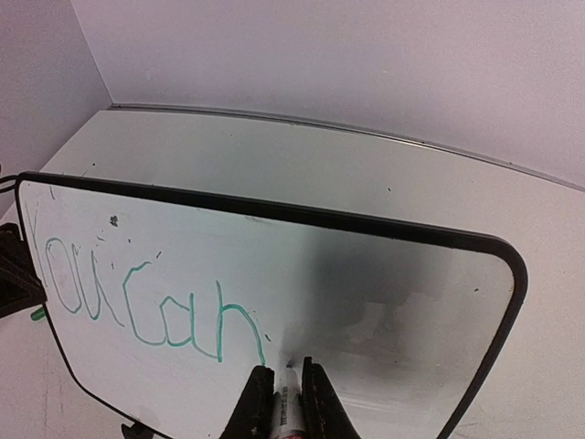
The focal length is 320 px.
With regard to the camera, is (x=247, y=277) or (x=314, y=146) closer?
(x=247, y=277)

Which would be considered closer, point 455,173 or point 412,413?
point 412,413

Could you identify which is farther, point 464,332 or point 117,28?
point 117,28

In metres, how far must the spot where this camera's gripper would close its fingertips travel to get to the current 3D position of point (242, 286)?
0.046

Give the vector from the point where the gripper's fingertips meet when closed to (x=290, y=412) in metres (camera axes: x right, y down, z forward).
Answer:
(-0.001, -0.003, -0.024)

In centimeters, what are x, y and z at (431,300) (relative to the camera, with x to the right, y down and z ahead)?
(5.3, 2.9, 10.3)

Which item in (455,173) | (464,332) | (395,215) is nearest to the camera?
(464,332)

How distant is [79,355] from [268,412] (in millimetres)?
217

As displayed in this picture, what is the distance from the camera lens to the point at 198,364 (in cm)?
15.3

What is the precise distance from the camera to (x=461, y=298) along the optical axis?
0.326 ft

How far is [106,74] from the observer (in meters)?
0.592

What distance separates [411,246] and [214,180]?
1.143 ft

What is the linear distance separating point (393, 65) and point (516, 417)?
0.443 m

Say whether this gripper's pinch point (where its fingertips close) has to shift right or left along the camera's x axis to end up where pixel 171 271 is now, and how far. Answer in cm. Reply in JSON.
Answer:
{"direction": "left", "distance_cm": 5.5}

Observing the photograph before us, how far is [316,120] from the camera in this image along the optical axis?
50.6 centimetres

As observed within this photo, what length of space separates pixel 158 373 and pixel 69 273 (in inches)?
3.39

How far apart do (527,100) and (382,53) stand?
218 millimetres

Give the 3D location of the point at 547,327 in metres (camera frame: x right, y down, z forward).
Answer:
(0.276, 0.113, 0.239)

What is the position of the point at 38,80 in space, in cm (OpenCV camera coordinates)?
(-49.5, -28.1, 45.4)

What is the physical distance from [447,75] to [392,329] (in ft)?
1.272

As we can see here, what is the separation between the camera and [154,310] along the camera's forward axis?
150 millimetres

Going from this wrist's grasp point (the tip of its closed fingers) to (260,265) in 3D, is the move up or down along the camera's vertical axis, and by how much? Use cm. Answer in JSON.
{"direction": "up", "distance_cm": 3.4}

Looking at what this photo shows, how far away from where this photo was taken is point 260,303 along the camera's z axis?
0.416ft

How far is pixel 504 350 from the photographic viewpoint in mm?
237

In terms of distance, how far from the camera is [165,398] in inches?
7.00

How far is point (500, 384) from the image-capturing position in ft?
0.717

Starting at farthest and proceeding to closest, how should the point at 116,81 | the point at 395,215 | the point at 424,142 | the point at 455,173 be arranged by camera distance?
the point at 116,81 → the point at 424,142 → the point at 455,173 → the point at 395,215
